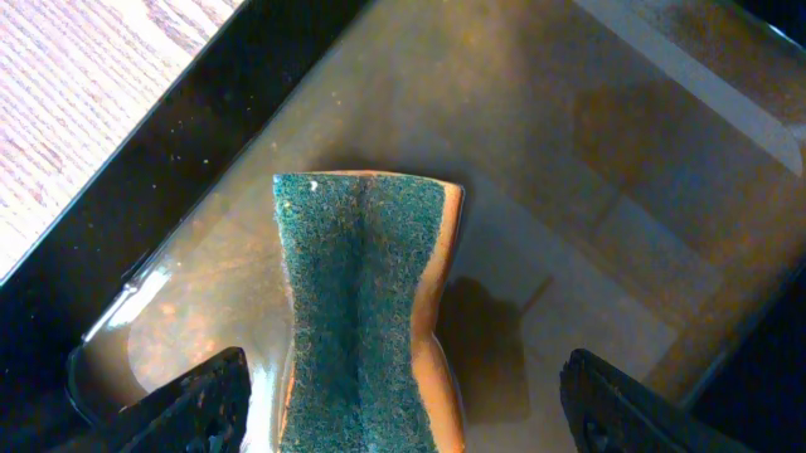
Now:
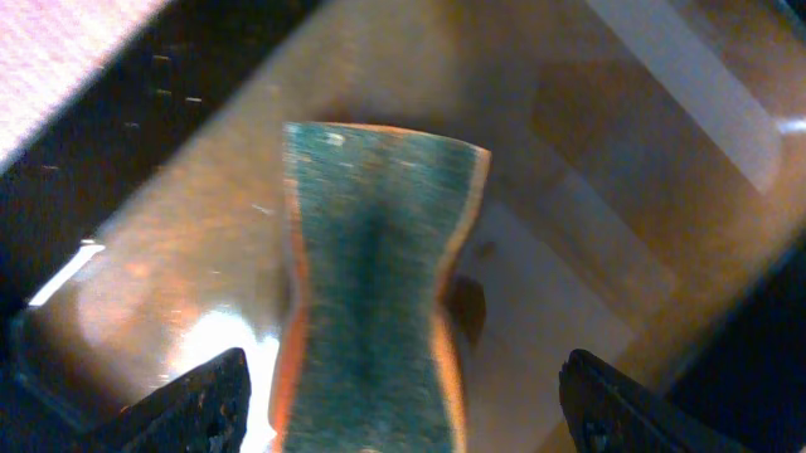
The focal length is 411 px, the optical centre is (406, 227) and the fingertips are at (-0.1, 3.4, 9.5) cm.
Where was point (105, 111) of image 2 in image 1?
[128, 178]
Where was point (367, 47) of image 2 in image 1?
[353, 103]
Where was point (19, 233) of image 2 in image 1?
[70, 281]
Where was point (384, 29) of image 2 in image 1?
[367, 88]
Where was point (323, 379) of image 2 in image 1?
[309, 401]
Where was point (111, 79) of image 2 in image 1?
[130, 152]
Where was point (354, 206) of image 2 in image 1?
[334, 243]
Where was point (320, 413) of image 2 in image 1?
[309, 434]
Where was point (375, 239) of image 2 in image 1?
[358, 271]
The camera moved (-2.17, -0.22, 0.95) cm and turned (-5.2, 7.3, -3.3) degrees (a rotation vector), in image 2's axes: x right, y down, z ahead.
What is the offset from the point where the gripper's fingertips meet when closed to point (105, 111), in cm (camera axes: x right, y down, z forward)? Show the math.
In image 1: (128, 178)
Lens distortion: small
With the camera's turn undone = (128, 178) rotated by (5.2, -7.3, 3.3) degrees = (43, 113)
Disparity in x = 43 - 105 = -62 px
Pixels from centre = 43 - 406 = -363 px
Depth = (focal length * move right - pixels from centre * move ahead) / disparity = (411 * (-2.17) - (-363) * 0.95) / (-62) = (-891.87 - (-344.85)) / (-62) = -547.02 / (-62) = 8.8 cm
Right of the camera = (x - centre x) * depth / focal length = (105 - 406) * 8.8 / 411 = -6.4 cm
Down from the camera = (y - centre y) * depth / focal length = (111 - 227) * 8.8 / 411 = -2.5 cm
Offset = (right, down, depth) - fingertips = (-6.4, -2.5, 8.8) - (-0.1, 3.4, 9.5) = (-6.3, -5.9, -0.7) cm
Is that point where the fingertips would close? no
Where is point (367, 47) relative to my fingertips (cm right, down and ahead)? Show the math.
In image 1: (353, 103)
Lens distortion: small
With the camera's turn undone = (353, 103) rotated by (5.2, -7.3, 3.3) degrees = (305, 53)
Disparity in x = 305 - 367 = -62 px
Pixels from centre = 305 - 406 = -101 px
Depth = (focal length * move right - pixels from centre * move ahead) / disparity = (411 * (-2.17) - (-101) * 0.95) / (-62) = (-891.87 - (-95.95)) / (-62) = -795.92 / (-62) = 12.8 cm
Right of the camera = (x - centre x) * depth / focal length = (367 - 406) * 12.8 / 411 = -1.2 cm
Down from the camera = (y - centre y) * depth / focal length = (47 - 227) * 12.8 / 411 = -5.6 cm
Offset = (right, down, depth) - fingertips = (-1.2, -5.6, 12.8) - (-0.1, 3.4, 9.5) = (-1.1, -9.0, 3.3) cm
Is that point where the fingertips would close? no
